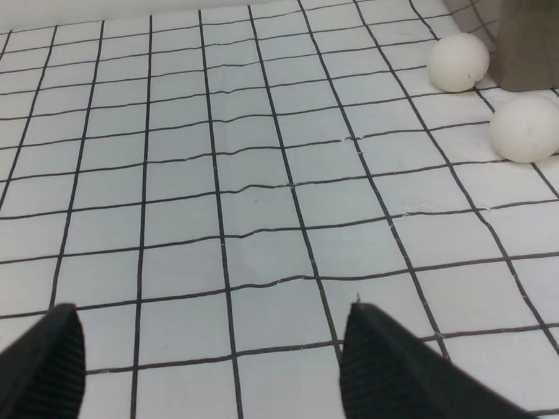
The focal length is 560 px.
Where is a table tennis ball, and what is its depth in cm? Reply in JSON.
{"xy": [460, 52], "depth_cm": 38.4}
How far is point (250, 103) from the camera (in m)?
0.428
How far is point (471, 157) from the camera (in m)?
0.352
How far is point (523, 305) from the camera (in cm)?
27.0
